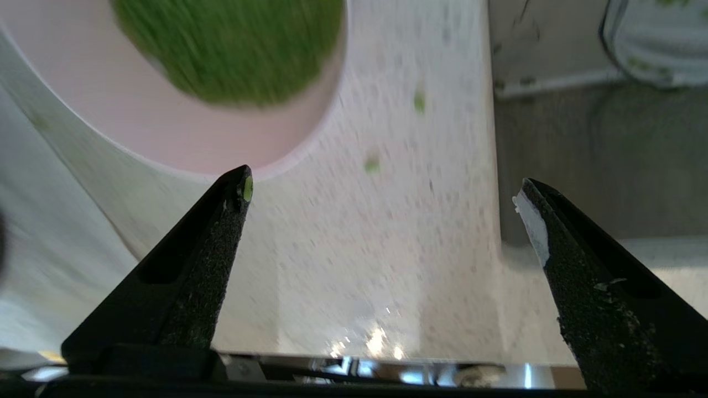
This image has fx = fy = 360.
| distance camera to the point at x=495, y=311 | 22.2 centimetres |
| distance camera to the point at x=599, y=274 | 7.6 centimetres |
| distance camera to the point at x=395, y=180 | 18.2 centimetres |
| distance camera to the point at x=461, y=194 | 17.9 centimetres |
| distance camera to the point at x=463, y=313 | 22.9 centimetres |
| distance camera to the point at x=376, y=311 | 24.3 centimetres |
